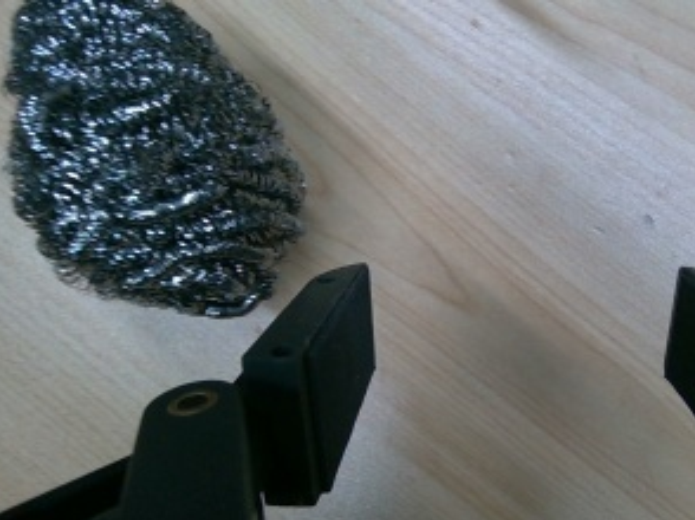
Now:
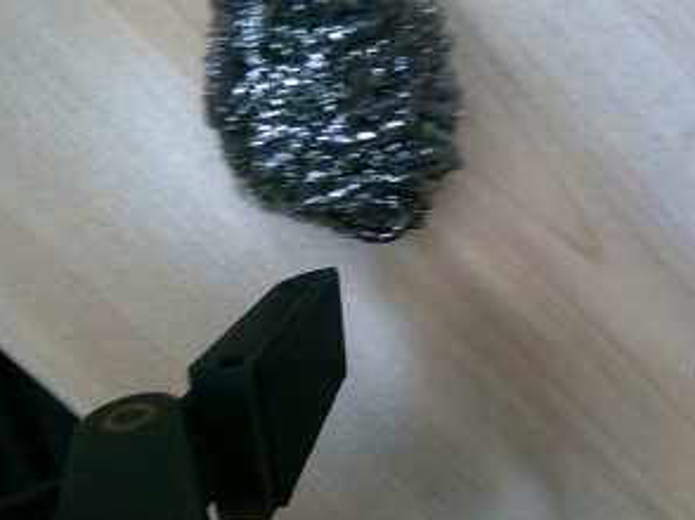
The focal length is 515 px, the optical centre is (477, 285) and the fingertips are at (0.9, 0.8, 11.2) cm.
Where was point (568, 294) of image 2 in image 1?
[445, 348]
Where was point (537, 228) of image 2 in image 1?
[406, 285]
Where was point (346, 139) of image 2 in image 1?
[145, 214]
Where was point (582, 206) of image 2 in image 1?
[447, 259]
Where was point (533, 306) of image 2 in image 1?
[411, 365]
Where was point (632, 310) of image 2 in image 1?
[513, 357]
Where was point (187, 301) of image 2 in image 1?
[58, 407]
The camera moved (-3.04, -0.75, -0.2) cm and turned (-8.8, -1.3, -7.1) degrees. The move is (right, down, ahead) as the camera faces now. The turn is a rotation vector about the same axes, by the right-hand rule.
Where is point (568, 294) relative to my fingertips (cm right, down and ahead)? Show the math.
Same point in image 1: (445, 348)
Lens distortion: small
Without the rotation = (445, 348) rotated by (8.8, 1.3, 7.1) degrees = (454, 265)
Parallax in x = 454 - 568 = -114 px
Pixels from centre = 454 - 477 = -23 px
Depth = (focal length * move right - pixels from centre * move ahead) / parallax = (515 * (-3.04) - (-23) * (-0.2)) / (-114) = (-1565.6 - 4.6) / (-114) = -1570.2 / (-114) = 13.8 cm
Right of the camera = (x - centre x) * depth / focal length = (568 - 477) * 13.8 / 515 = 2.4 cm
Down from the camera = (y - centre y) * depth / focal length = (294 - 285) * 13.8 / 515 = 0.2 cm
Offset = (right, down, depth) - fingertips = (2.4, 0.2, 13.8) - (0.9, 0.8, 11.2) = (1.5, -0.6, 2.6) cm
If I closed now, would that point be between the fingertips? no
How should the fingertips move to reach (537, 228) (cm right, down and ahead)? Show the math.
Same point in image 1: (406, 285)
Lens distortion: small
Without the rotation = (406, 285) rotated by (8.8, 1.3, 7.1) degrees = (422, 197)
Parallax in x = 422 - 537 = -115 px
Pixels from centre = 422 - 477 = -55 px
Depth = (focal length * move right - pixels from centre * move ahead) / parallax = (515 * (-3.04) - (-55) * (-0.2)) / (-115) = (-1565.6 - 11) / (-115) = -1576.6 / (-115) = 13.7 cm
Right of the camera = (x - centre x) * depth / focal length = (537 - 477) * 13.7 / 515 = 1.6 cm
Down from the camera = (y - centre y) * depth / focal length = (228 - 285) * 13.7 / 515 = -1.5 cm
Offset = (right, down, depth) - fingertips = (1.6, -1.5, 13.7) - (0.9, 0.8, 11.2) = (0.7, -2.3, 2.5) cm
If I closed now, would that point be between the fingertips? no
